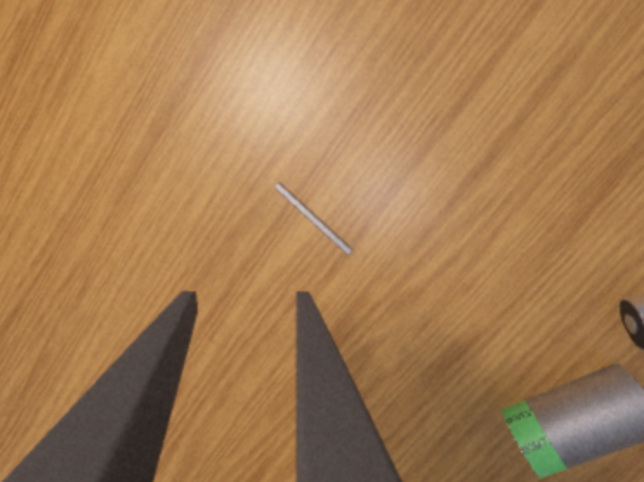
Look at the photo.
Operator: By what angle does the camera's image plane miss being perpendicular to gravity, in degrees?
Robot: 13
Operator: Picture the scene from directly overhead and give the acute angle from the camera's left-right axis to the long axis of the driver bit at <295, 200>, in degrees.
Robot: 42
